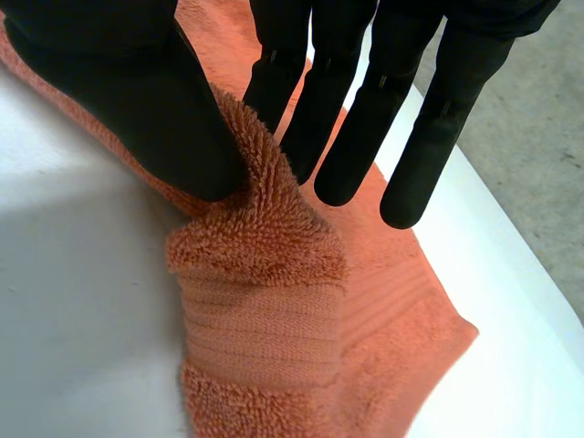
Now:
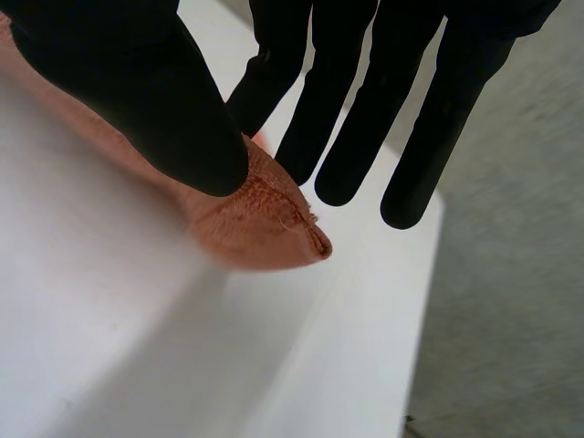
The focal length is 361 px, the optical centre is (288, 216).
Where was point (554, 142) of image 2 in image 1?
out of view
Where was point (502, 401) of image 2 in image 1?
out of view
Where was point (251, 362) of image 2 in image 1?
out of view
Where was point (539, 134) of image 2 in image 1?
out of view
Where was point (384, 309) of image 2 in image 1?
out of view
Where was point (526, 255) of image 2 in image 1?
out of view
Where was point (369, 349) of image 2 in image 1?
out of view
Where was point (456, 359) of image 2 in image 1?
out of view
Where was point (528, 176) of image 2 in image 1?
out of view
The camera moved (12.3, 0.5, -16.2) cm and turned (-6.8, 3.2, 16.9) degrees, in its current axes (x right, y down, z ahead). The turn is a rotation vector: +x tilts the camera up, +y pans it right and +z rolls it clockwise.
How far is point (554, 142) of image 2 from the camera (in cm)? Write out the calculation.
Match in image 1: out of view, so can't triangulate
Estimated depth ≈ 60.5 cm
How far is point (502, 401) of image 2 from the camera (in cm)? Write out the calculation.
Match in image 1: out of view, so can't triangulate
Estimated depth ≈ 105.4 cm
